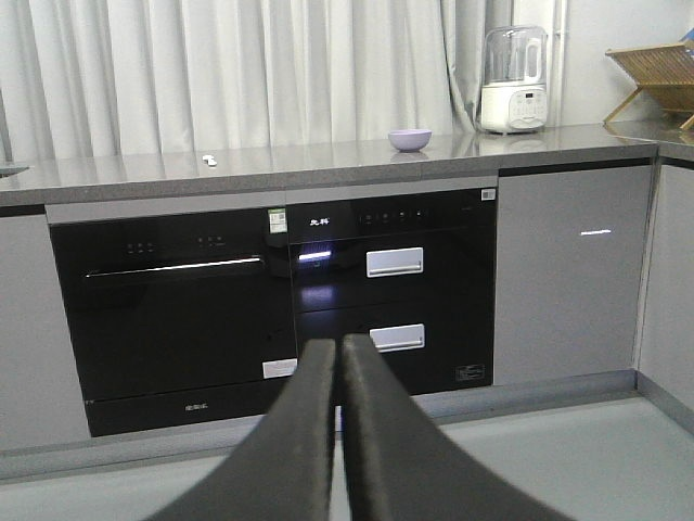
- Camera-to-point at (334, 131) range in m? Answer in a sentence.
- Looking through the camera, the point at (334, 131) is about 2.01 meters away.
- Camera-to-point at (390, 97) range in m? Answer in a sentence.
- Looking through the camera, the point at (390, 97) is about 2.00 meters away.
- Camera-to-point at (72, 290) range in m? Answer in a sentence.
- Looking through the camera, the point at (72, 290) is about 1.39 meters away.
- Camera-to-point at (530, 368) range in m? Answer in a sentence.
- Looking through the camera, the point at (530, 368) is about 1.67 meters away.
